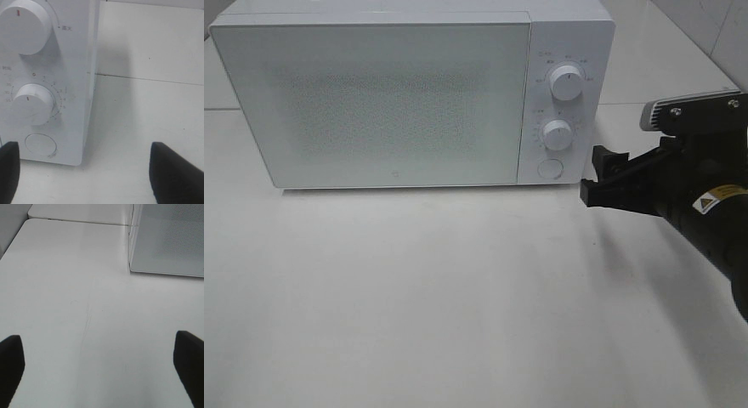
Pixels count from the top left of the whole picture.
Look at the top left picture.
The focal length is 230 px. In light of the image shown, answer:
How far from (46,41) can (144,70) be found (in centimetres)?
37.5

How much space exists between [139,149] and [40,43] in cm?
22.0

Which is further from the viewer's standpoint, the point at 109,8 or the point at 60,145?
the point at 109,8

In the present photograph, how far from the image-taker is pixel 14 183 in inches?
4.29

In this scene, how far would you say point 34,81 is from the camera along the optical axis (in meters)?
0.210

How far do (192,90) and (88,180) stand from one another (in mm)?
298

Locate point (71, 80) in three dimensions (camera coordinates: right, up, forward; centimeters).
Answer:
(-2.7, 1.9, 20.7)

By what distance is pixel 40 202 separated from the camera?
0.253 meters

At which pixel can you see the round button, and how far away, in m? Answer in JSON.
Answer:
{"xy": [41, 145], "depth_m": 0.258}

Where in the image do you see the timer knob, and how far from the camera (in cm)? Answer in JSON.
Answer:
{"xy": [32, 104], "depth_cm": 20.4}

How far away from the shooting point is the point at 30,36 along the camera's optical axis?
0.168 m

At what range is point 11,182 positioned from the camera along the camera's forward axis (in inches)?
4.12

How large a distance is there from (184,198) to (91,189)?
199 mm

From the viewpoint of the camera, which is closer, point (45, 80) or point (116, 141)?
point (45, 80)

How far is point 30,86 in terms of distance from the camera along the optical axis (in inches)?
8.18

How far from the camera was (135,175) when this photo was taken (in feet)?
0.975

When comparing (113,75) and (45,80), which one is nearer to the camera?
(45,80)

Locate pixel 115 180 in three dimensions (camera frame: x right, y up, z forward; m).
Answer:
(0.016, -0.094, 0.289)

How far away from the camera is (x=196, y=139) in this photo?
36.6 centimetres
